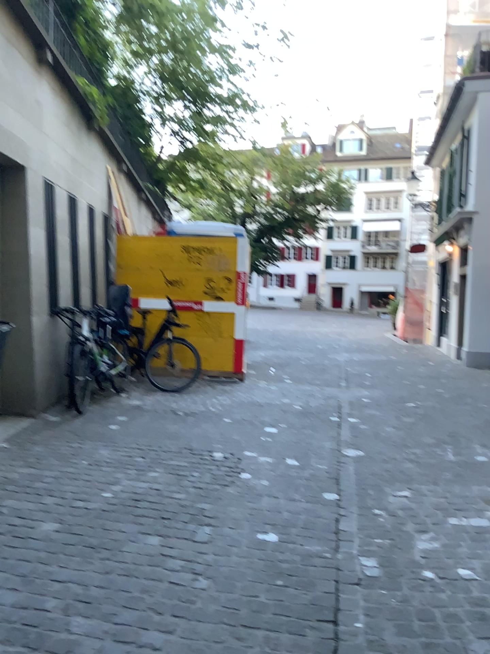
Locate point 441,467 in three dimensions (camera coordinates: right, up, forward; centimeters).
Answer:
(147, -110, 404)

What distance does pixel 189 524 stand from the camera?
2.96 m

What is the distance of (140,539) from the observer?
2746 mm

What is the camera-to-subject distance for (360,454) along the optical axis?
14.3 ft

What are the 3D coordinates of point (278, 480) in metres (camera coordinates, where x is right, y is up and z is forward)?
(0.24, -1.10, 3.74)

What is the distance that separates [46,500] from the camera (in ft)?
10.4

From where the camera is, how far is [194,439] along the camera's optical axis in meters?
4.61

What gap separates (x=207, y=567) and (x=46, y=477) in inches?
60.3

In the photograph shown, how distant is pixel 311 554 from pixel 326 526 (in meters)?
0.36

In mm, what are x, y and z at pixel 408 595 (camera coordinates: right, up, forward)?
(711, -1190, 2350)

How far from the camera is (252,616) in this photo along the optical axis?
2188 millimetres

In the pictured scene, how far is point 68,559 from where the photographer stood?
250cm

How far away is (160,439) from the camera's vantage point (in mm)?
4559

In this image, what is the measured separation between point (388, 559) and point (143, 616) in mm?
1235

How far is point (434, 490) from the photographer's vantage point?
3.60 meters
